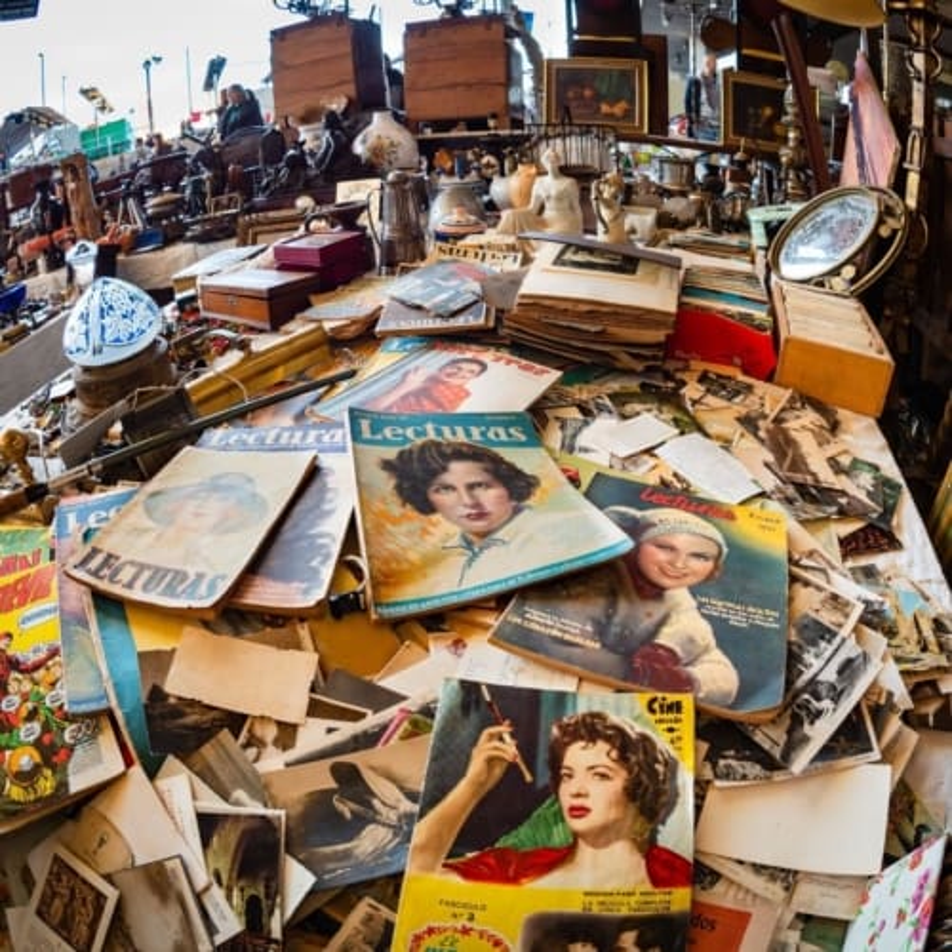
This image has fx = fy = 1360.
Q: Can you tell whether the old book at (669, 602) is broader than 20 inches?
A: no
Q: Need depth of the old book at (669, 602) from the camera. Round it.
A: 42 inches
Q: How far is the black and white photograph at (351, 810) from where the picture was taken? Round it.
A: 38 inches
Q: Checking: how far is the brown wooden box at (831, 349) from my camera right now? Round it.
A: 55 inches
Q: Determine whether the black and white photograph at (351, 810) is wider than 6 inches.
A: no
